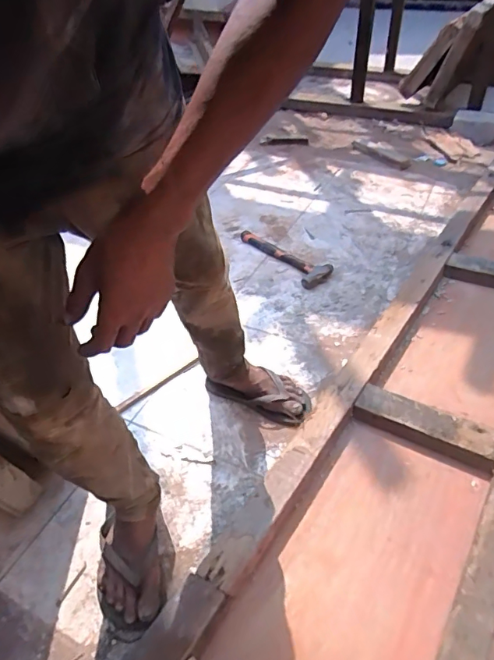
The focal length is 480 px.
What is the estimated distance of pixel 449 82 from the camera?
2120mm

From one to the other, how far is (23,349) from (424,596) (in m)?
0.678

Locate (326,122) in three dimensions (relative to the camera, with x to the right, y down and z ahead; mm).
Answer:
(395, -1026, 2370)

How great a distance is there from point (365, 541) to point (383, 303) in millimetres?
701

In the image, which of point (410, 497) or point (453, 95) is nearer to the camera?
point (410, 497)

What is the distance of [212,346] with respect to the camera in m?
0.955

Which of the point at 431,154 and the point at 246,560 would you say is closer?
the point at 246,560

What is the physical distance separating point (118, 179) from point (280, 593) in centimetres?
65.3

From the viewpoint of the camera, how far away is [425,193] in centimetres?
179.4

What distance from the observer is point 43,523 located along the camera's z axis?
2.992 feet

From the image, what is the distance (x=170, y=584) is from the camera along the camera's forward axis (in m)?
0.818

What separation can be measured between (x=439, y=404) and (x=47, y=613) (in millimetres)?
832

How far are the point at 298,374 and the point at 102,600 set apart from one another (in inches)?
24.41

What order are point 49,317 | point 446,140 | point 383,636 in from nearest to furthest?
point 49,317 < point 383,636 < point 446,140

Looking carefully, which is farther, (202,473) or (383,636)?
(202,473)

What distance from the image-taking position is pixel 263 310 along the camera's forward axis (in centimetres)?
135.3

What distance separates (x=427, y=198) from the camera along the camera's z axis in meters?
1.763

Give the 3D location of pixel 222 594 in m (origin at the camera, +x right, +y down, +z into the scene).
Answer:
(-0.037, 0.401, 0.727)

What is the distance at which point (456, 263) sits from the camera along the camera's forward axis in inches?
52.82

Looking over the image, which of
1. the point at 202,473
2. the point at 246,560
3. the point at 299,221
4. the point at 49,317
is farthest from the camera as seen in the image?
the point at 299,221

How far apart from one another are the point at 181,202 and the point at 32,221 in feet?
0.557

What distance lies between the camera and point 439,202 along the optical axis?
174.2 cm

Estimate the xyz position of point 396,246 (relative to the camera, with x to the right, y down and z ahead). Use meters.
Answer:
(0.490, -0.271, 1.566)
